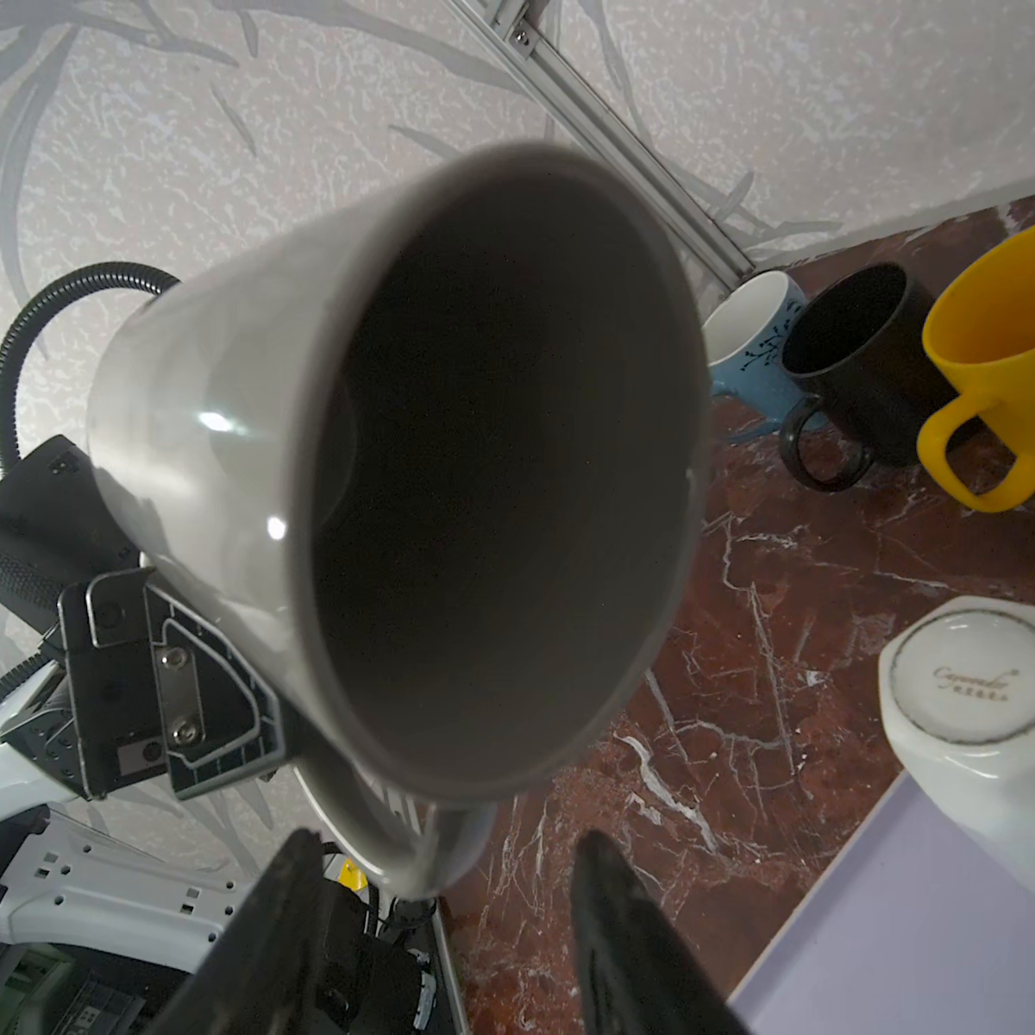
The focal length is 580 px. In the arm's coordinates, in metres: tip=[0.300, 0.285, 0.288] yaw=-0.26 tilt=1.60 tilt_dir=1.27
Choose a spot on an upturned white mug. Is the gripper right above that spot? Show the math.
Upturned white mug: pixel (1030, 787)
Where the gripper would land: right of the picture
Error right in the picture: about 0.070 m (measured parallel to the ground, though from here the point appears left of the landing spot)
Error up in the picture: about 0.061 m
Picture right, in the arm's axes = (cos(yaw), sin(yaw)) = (cos(-0.26), sin(-0.26)) = (0.966, -0.257)
Picture up, in the arm's axes = (-sin(yaw), cos(yaw)) = (0.257, 0.966)
Move = error right * picture right + error up * picture up = 0.070 * (0.966, -0.257) + 0.061 * (0.257, 0.966) = (0.083, 0.041) m
Target = tip + move = (0.300, 0.285) + (0.083, 0.041) = (0.383, 0.326) m
Length of the move = sqrt(0.083^2 + 0.041^2) = 0.093 m
Lined up (within 0.02 m)? 0.093 >= 0.02, so no
